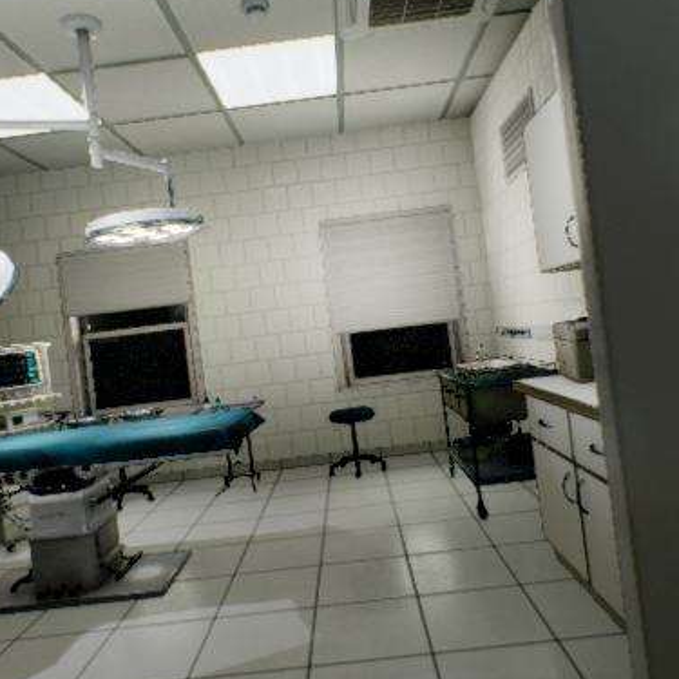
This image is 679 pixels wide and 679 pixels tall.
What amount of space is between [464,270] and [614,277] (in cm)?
517

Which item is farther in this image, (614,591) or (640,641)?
(614,591)

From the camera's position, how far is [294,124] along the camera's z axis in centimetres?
535

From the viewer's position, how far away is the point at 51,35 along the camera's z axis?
11.1 feet

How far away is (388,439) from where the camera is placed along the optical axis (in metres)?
5.88

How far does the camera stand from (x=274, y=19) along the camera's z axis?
351cm

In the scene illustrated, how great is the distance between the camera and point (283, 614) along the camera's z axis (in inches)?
112

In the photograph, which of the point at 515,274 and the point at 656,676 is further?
the point at 515,274

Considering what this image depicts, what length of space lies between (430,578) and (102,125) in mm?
4352

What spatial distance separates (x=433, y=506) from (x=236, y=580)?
1546mm

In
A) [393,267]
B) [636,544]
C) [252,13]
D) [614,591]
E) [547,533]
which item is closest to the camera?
[636,544]

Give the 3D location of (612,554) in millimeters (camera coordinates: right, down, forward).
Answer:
(1051, 825, 2278)

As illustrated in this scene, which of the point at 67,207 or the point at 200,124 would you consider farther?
the point at 67,207

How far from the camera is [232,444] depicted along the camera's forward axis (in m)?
3.10

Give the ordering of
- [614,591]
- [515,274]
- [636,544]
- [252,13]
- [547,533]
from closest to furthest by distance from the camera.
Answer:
[636,544]
[614,591]
[547,533]
[252,13]
[515,274]

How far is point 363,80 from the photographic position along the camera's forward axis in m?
4.58

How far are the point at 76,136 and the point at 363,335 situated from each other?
3.24 metres

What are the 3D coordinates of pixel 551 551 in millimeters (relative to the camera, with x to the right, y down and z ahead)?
(1150, 1147, 3213)

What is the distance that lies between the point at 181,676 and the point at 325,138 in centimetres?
485

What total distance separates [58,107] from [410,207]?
3.25 metres

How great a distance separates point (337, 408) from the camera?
19.3 feet

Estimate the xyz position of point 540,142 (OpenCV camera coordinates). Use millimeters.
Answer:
(1001, -990, 2875)

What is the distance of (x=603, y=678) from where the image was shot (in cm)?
211
